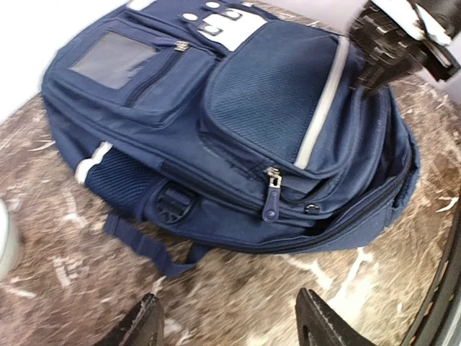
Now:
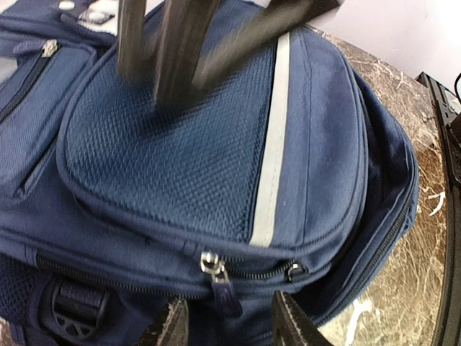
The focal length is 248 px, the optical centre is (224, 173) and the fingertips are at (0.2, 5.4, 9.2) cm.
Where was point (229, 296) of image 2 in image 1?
[276, 199]
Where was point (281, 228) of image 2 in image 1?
[311, 162]
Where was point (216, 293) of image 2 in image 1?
[269, 195]
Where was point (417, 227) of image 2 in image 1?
[423, 216]
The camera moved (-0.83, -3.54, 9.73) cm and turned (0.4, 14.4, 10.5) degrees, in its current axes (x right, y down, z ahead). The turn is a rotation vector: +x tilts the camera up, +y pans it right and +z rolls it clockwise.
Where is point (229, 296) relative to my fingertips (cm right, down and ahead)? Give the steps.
Match in image 1: (276, 199)
Lens distortion: too large to triangulate
Estimated depth ≈ 10.4 cm
Right of the camera ≈ 0.2 cm
Down from the camera ≈ 5.6 cm
From the fingertips = (right, down, depth) − fingertips = (0.2, 5.6, 10.4) − (0.2, 5.4, 9.2) = (0.0, 0.2, 1.2) cm
Between the fingers? maybe
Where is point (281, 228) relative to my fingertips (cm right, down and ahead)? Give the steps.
Match in image 1: (311, 162)
Lens distortion: small
Without the rotation = (311, 162) rotated by (-0.4, -14.4, -10.5) degrees = (243, 155)
Parallax in y = 155 − 228 = -73 px
Pixels from centre = 155 − 173 = -18 px
Depth = (focal length × move down − pixels from centre × move ahead) / parallax = (248 × (-3.54) − (-18) × 9.73) / (-73) = (-877.92 − (-175.14)) / (-73) = -702.78 / (-73) = 9.6 cm
Right of the camera = (x − centre x) × depth / focal length = (281 − 224) × 9.6 / 248 = 2.2 cm
Down from the camera = (y − centre y) × depth / focal length = (228 − 173) × 9.6 / 248 = 2.1 cm
From the fingertips = (right, down, depth) − fingertips = (2.2, 2.1, 9.6) − (0.2, 5.4, 9.2) = (2.0, -3.3, 0.4) cm
Between the fingers? no
